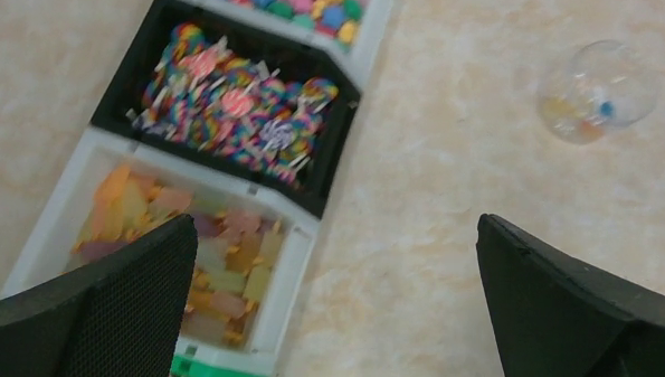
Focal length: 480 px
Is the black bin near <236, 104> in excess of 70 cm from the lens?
no
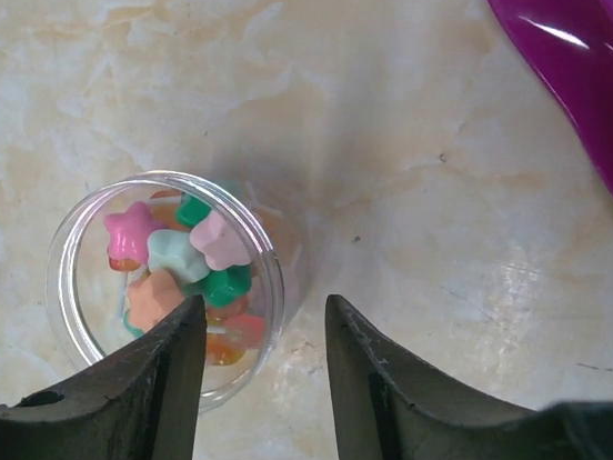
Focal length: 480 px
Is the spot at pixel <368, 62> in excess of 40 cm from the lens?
no
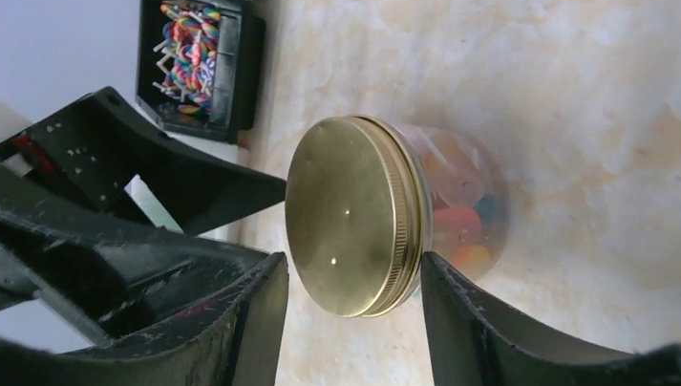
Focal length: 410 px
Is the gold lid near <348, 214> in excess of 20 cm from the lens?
no
